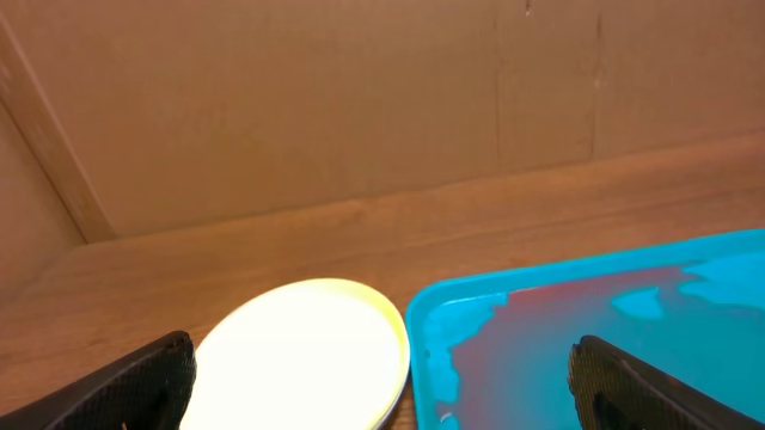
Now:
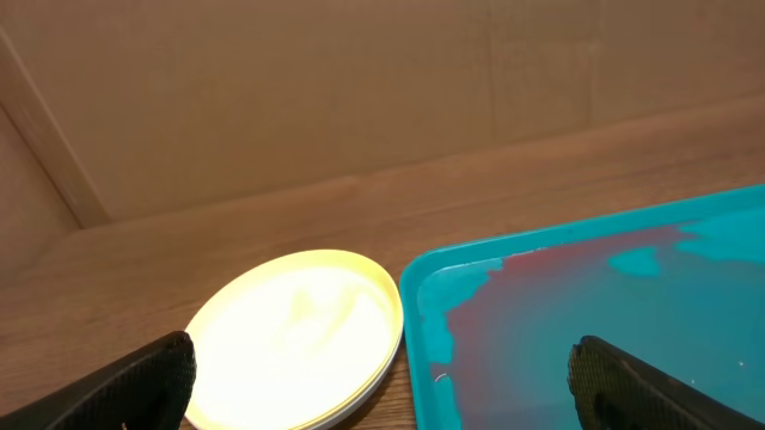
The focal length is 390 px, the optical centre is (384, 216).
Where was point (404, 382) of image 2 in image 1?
[410, 421]
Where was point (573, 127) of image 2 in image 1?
[576, 159]
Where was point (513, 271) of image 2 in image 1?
[518, 308]
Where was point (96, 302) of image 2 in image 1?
[99, 322]
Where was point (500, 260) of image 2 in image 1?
[504, 296]
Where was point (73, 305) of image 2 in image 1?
[76, 324]
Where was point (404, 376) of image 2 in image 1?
[410, 414]
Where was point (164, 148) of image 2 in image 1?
[172, 167]
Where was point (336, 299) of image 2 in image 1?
[342, 330]
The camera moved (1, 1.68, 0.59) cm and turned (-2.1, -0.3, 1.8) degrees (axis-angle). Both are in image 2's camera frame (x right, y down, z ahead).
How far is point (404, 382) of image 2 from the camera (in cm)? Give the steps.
In image 1: (410, 421)
Lens distortion: small
Corrected for the turn = (410, 421) rotated by (2.1, 0.3, -1.8) degrees = (418, 402)
Shift in y = 402 - 382 = 20 px
Pixels from centre = 402 - 216 = 186 px
Depth = (focal length × move down - pixels from centre × move ahead) / shift = (390 × 1.68 - 186 × 0.59) / 20 = (655.2 - 109.74) / 20 = 545.46 / 20 = 27.3 cm
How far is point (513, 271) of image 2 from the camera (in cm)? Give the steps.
In image 1: (518, 308)
Lens distortion: small
Corrected for the turn = (518, 308) rotated by (2.1, 0.3, -1.8) degrees = (522, 289)
Shift in y = 289 - 271 = 18 px
Pixels from centre = 289 - 216 = 73 px
Depth = (focal length × move down - pixels from centre × move ahead) / shift = (390 × 1.68 - 73 × 0.59) / 18 = (655.2 - 43.07) / 18 = 612.13 / 18 = 34.0 cm
